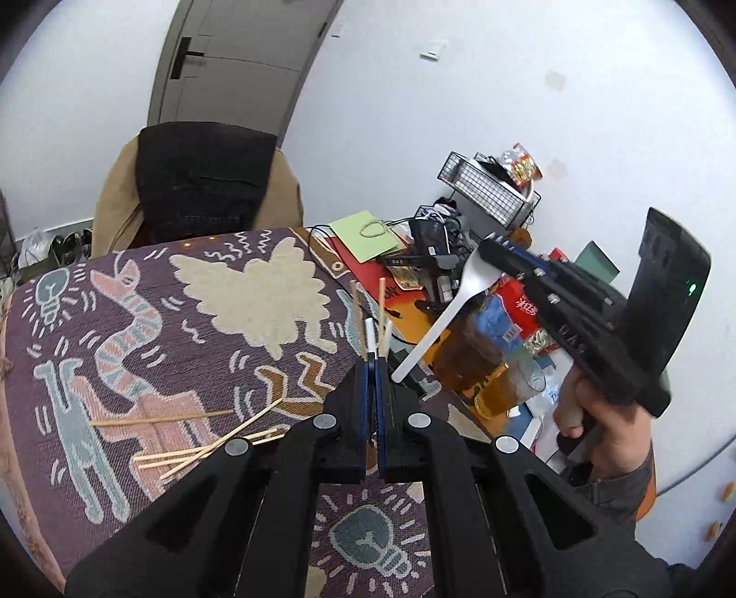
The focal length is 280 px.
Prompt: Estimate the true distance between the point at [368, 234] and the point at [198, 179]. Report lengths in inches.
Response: About 16.0 inches

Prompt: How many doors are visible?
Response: Just one

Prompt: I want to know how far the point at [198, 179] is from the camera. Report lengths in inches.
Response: About 17.6 inches

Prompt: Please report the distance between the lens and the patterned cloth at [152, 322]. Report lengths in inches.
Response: About 12.3 inches

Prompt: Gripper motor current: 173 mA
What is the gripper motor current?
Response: 173 mA

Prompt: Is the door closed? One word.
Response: Yes

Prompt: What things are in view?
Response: A patterned cloth on a table, thin wooden sticks, a chair with dark fabric over it, a wire basket, a white plastic utensil, a hand holding a black device, and a door.

